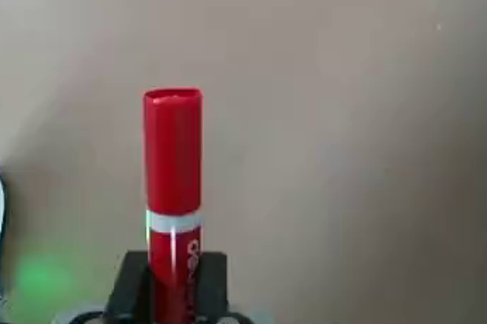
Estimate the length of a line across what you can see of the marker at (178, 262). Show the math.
Physical span ≈ 1.3 cm
Edges: (149, 262), (197, 262)
Span in pixels = 197 - 149 = 48 px
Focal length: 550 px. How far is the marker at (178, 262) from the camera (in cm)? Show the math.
Distance from the camera = focal length × physical span / span in pixels = 550 × 1.3 / 48 = 14.9 cm
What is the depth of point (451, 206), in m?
0.324
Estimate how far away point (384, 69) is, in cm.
38.1
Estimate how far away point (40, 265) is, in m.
0.480
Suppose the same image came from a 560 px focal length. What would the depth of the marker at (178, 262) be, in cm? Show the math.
Distance from the camera = focal length × physical span / span in pixels = 560 × 1.3 / 48 = 15.2 cm
